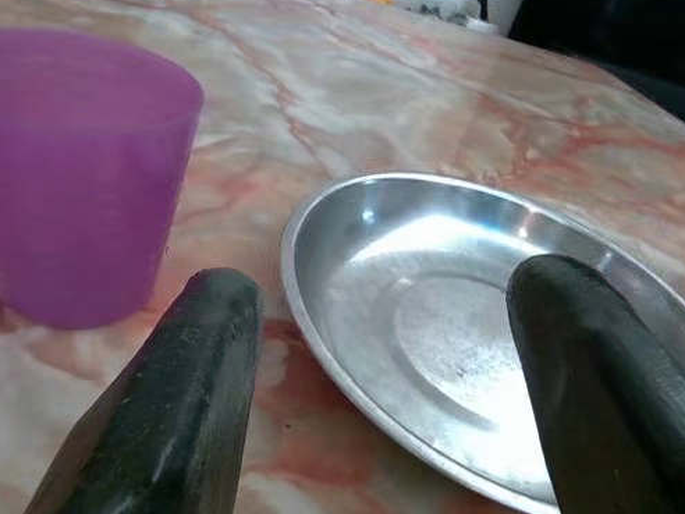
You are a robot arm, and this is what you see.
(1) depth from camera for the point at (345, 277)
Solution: ~9.9 in
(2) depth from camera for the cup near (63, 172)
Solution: ~6.2 in
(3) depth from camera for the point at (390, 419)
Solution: ~6.5 in
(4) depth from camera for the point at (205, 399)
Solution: ~2.5 in
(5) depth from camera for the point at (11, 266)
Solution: ~7.2 in
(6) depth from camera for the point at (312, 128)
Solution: ~15.7 in
